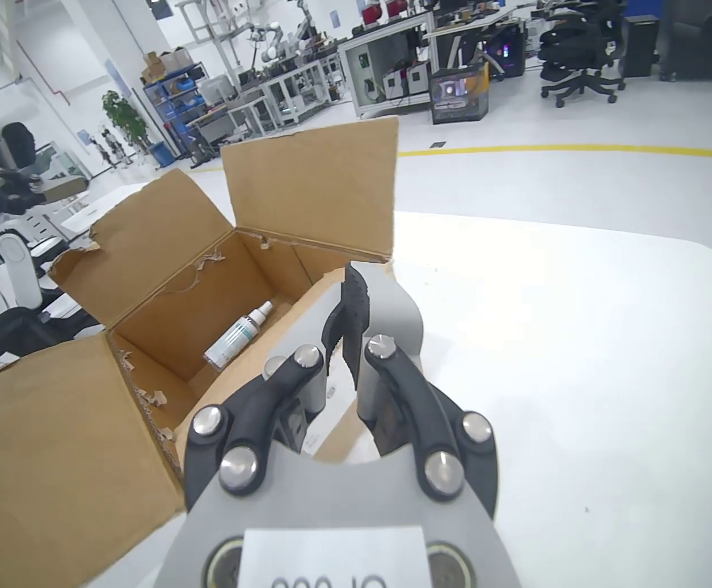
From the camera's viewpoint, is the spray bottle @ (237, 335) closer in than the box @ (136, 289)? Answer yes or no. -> No
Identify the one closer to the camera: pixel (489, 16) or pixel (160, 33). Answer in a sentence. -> Pixel (489, 16) is closer to the camera.
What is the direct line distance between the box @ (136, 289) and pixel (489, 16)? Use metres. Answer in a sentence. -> I'd say 3.69 meters.
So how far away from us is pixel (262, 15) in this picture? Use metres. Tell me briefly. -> Approximately 4.85 meters.
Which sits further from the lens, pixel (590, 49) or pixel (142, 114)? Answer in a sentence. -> The farther one is pixel (142, 114).
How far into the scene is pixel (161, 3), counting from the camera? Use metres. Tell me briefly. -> Somewhere near 4.51 meters.
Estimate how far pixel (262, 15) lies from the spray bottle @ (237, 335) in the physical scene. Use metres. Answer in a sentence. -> My estimate is 7.36 meters.
